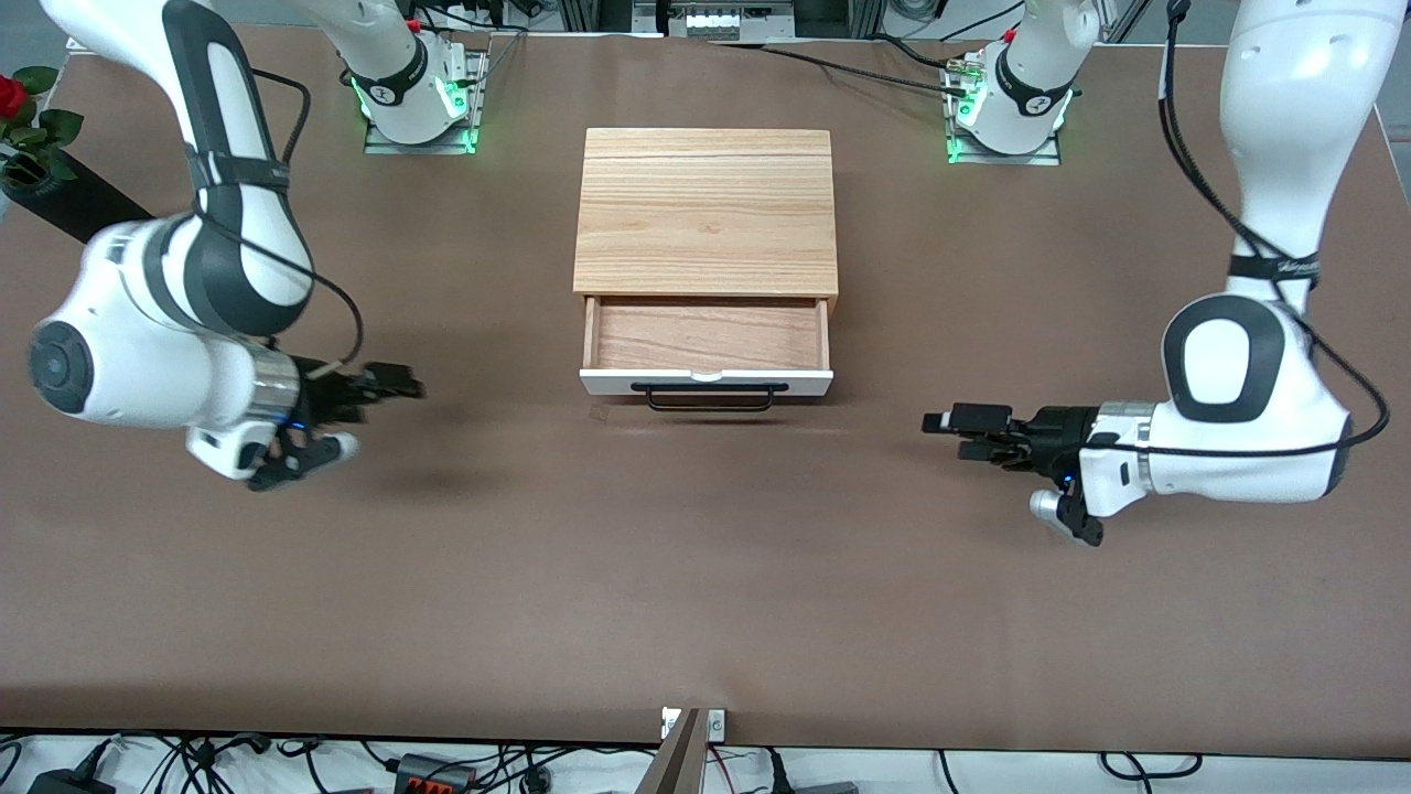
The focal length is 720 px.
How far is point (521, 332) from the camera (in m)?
1.16
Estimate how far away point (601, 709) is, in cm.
97.3
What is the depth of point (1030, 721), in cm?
96.3
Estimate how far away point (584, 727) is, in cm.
96.9
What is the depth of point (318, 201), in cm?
123.5
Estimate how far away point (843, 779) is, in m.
0.95
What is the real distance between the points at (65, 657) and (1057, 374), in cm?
149.8
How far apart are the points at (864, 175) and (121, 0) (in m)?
1.01
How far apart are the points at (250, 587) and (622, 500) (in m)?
0.54
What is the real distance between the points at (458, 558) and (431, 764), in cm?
26.6
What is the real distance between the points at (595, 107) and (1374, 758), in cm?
152.0
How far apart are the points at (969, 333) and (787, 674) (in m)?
0.60
